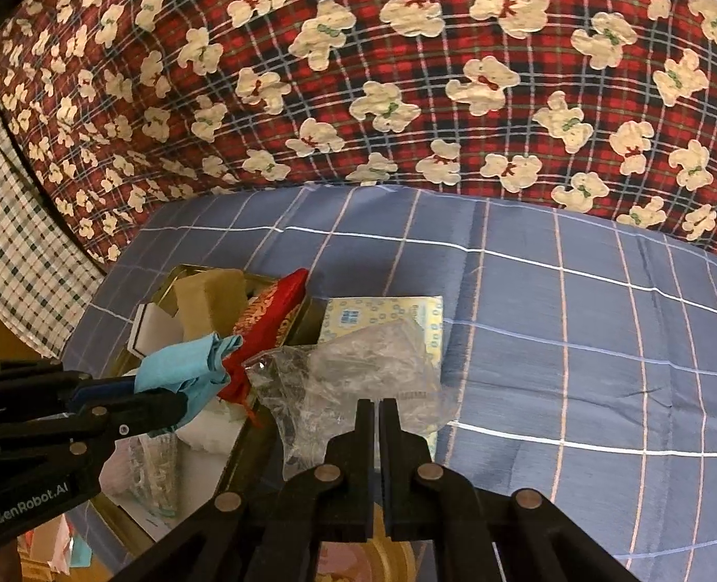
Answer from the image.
Could you estimate how far the spot at pixel [122, 382] is from the camera? Tell me briefly.
Depth: 11.9 cm.
Could you estimate how far the spot at pixel [609, 369] is from the camera? Tell me briefly.
Depth: 21.4 cm.
Could you estimate how far the spot at pixel [152, 411] is from the camera? Tell me briefly.
Depth: 11.1 cm.
Could you estimate how far the spot at pixel [435, 509] is from the camera? Tell me briefly.
Depth: 6.2 cm.
Could you estimate how far the spot at pixel [422, 185] is from the camera? Tell me briefly.
Depth: 41.2 cm.
Could you estimate how far the spot at pixel [379, 356] is from the camera? Tell me briefly.
Depth: 13.3 cm.
